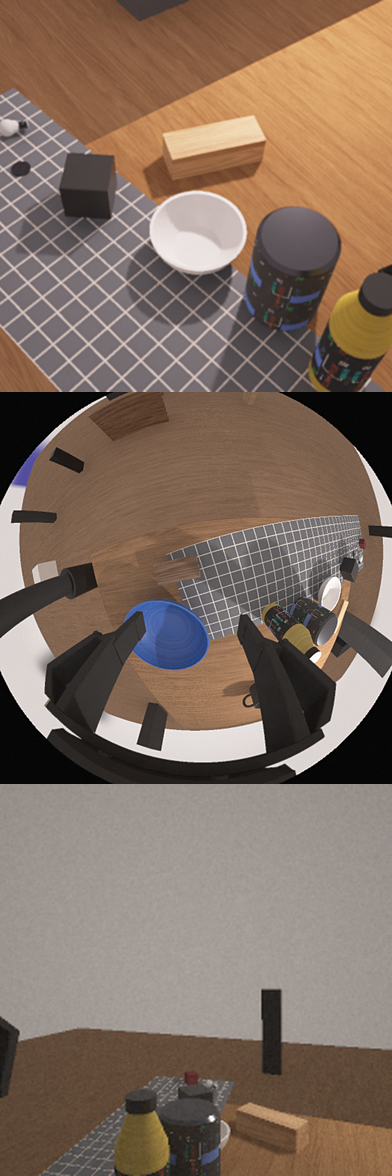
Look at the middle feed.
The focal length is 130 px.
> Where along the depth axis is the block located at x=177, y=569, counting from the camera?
0.216 metres
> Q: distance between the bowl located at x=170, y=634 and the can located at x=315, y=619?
0.304 metres
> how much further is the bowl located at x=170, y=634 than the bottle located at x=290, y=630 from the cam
0.114 metres
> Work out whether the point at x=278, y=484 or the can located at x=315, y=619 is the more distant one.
the point at x=278, y=484
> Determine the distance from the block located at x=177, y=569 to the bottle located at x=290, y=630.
0.211 metres
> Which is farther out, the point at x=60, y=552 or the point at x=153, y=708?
the point at x=153, y=708
